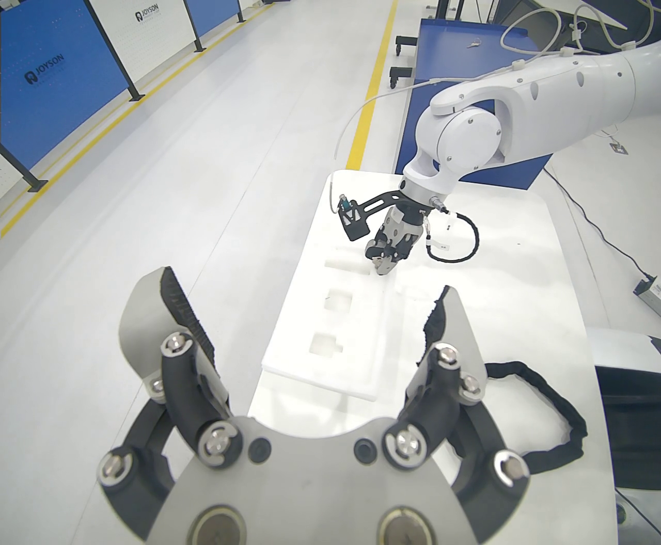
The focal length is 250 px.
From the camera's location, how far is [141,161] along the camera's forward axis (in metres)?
1.909

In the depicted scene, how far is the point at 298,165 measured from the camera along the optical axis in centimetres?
171.4

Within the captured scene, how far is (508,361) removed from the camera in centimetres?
43.0

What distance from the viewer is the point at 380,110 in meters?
2.032

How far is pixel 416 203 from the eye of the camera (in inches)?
14.61

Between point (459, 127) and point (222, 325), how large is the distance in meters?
1.130

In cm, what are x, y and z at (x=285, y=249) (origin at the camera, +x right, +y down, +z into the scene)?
(-16.5, -14.7, 134.4)

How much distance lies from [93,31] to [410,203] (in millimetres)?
3410

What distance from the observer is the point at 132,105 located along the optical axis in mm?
2490

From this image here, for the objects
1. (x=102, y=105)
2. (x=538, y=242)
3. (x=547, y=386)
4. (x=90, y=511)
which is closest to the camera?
(x=547, y=386)

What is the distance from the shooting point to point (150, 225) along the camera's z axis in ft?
4.984

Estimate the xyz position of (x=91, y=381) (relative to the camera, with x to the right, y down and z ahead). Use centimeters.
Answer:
(-101.0, 47.1, 104.4)

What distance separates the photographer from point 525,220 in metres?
0.599

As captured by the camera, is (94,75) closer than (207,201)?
No

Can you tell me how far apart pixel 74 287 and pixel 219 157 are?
1267 mm

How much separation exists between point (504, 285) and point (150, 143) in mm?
2652

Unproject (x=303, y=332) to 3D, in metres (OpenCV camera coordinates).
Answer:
(-0.023, 0.102, 0.454)

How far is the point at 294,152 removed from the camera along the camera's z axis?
70.77 inches

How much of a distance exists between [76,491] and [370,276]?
1348mm

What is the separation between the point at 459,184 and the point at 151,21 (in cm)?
383.7

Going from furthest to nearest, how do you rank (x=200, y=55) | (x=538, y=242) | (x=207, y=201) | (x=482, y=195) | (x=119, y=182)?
(x=200, y=55) > (x=119, y=182) > (x=207, y=201) > (x=482, y=195) > (x=538, y=242)

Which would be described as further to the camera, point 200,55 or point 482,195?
point 200,55

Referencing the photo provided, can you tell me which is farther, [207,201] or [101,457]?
[207,201]
